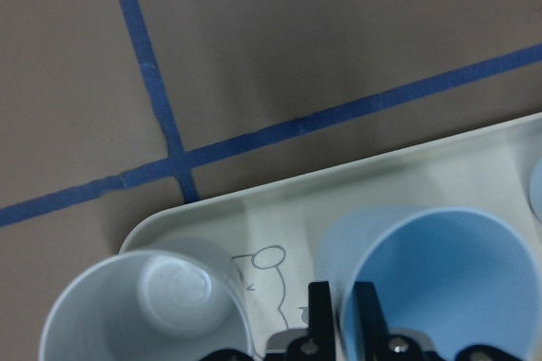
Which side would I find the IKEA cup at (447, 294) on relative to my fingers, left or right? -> right
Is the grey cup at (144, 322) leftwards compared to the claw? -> yes
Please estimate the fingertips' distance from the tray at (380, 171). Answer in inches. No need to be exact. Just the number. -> 4
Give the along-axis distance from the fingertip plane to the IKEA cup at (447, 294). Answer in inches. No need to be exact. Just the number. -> 2
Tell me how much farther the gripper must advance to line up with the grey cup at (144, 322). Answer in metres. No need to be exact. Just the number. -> 0.06
